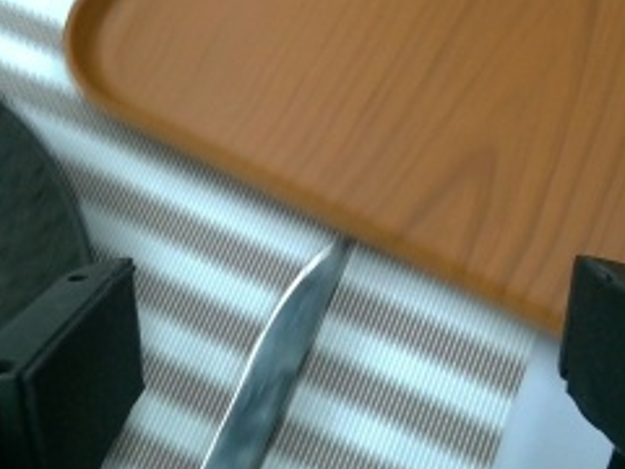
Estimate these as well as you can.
Operator: Between the knife at x=259, y=397 and the striped mat at x=368, y=366, how far is it, in cm?
Robot: ~3.6 centimeters
Operator: How far does the tray at x=485, y=92 lie from the point of view of this shot, in cm?
Robot: ~20.0 centimeters
Operator: From the spot at x=529, y=384, how far is the tray at x=485, y=92, in cm?
Robot: ~10.0 centimeters
